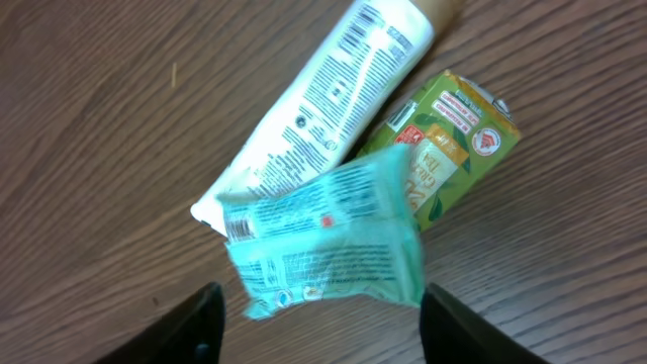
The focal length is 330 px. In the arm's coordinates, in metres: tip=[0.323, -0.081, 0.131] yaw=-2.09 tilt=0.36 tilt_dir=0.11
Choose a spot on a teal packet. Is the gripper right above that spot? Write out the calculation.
Teal packet: at (325, 242)
Spot straight below the gripper: (354, 227)
Error right in the image: about -0.016 m
Error up in the image: about -0.009 m
Image right, in the arm's axes = (cos(yaw), sin(yaw)) = (cos(-2.09), sin(-2.09)) = (-0.496, -0.868)
Image up, in the arm's axes = (-sin(yaw), cos(yaw)) = (0.868, -0.496)
Move = error right * image right + error up * image up = -0.016 * (-0.496, -0.868) + (-0.009) * (0.868, -0.496) = (0.000, 0.018) m
New position = tip + move = (0.323, -0.081) + (0.000, 0.018) = (0.323, -0.063) m
Distance to move = sqrt(0.000^2 + 0.018^2) = 0.018 m
Lined up (within 0.02 m)? 0.018 < 0.02, so yes
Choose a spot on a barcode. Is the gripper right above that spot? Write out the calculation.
Barcode: at (402, 114)
Spot straight below the gripper: (354, 227)
Error right in the image: about 0.022 m
Error up in the image: about 0.060 m
Image right, in the arm's axes = (cos(yaw), sin(yaw)) = (cos(-2.09), sin(-2.09)) = (-0.496, -0.868)
Image up, in the arm's axes = (-sin(yaw), cos(yaw)) = (0.868, -0.496)
Move = error right * image right + error up * image up = 0.022 * (-0.496, -0.868) + 0.060 * (0.868, -0.496) = (0.041, -0.049) m
New position = tip + move = (0.323, -0.081) + (0.041, -0.049) = (0.364, -0.130) m
Distance to move = sqrt(0.041^2 + (-0.049)^2) = 0.064 m
Lined up (within 0.02 m)? 0.064 >= 0.02, so no
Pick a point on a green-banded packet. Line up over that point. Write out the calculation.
Green-banded packet: at (452, 120)
Spot straight below the gripper: (354, 227)
Error right in the image: about 0.048 m
Error up in the image: about 0.055 m
Image right, in the arm's axes = (cos(yaw), sin(yaw)) = (cos(-2.09), sin(-2.09)) = (-0.496, -0.868)
Image up, in the arm's axes = (-sin(yaw), cos(yaw)) = (0.868, -0.496)
Move = error right * image right + error up * image up = 0.048 * (-0.496, -0.868) + 0.055 * (0.868, -0.496) = (0.024, -0.069) m
New position = tip + move = (0.323, -0.081) + (0.024, -0.069) = (0.347, -0.150) m
Distance to move = sqrt(0.024^2 + (-0.069)^2) = 0.073 m
Already lined up (within 0.02 m)? 0.073 >= 0.02, so no
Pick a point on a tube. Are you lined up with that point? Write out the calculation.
Tube: at (376, 44)
Spot straight below the gripper: (354, 227)
Error right in the image: about 0.008 m
Error up in the image: about 0.095 m
Image right, in the arm's axes = (cos(yaw), sin(yaw)) = (cos(-2.09), sin(-2.09)) = (-0.496, -0.868)
Image up, in the arm's axes = (-sin(yaw), cos(yaw)) = (0.868, -0.496)
Move = error right * image right + error up * image up = 0.008 * (-0.496, -0.868) + 0.095 * (0.868, -0.496) = (0.078, -0.054) m
New position = tip + move = (0.323, -0.081) + (0.078, -0.054) = (0.401, -0.135) m
Distance to move = sqrt(0.078^2 + (-0.054)^2) = 0.095 m
Lined up (within 0.02 m)? 0.095 >= 0.02, so no
